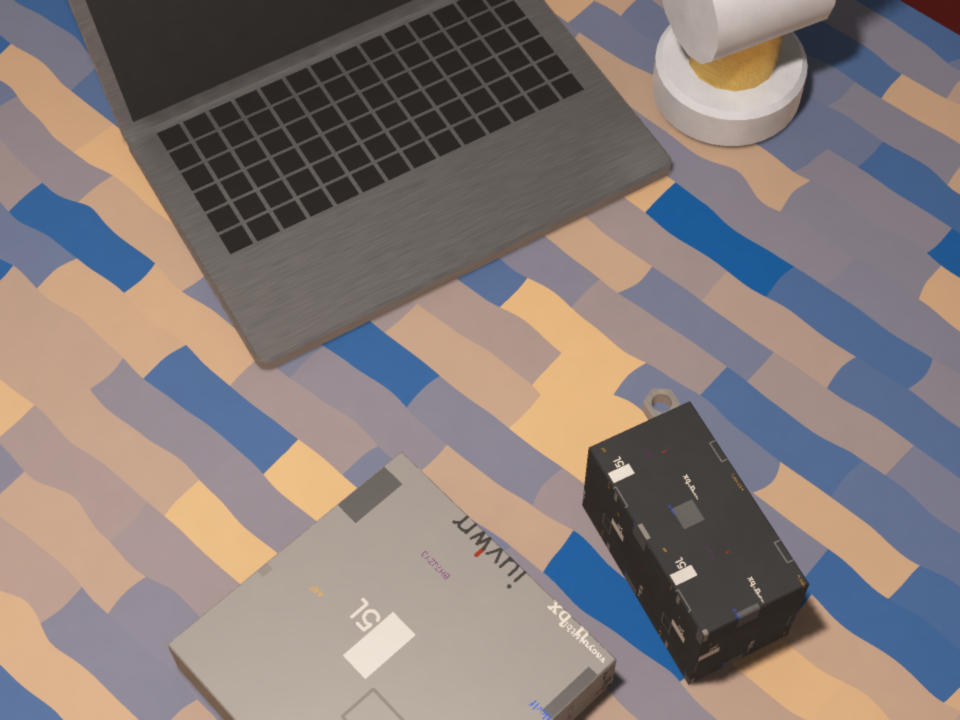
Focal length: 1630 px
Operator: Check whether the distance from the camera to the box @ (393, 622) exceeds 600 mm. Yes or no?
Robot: Yes.
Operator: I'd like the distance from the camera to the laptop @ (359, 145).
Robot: The camera is 1073 mm from the laptop @ (359, 145).
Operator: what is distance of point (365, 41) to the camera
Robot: The depth is 1119 mm.
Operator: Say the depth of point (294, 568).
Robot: Maybe 893 mm.
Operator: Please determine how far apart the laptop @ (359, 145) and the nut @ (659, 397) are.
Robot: Close to 264 mm.
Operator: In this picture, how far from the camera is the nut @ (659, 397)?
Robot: The nut @ (659, 397) sits about 984 mm away.
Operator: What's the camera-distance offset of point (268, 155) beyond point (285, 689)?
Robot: 212 mm.
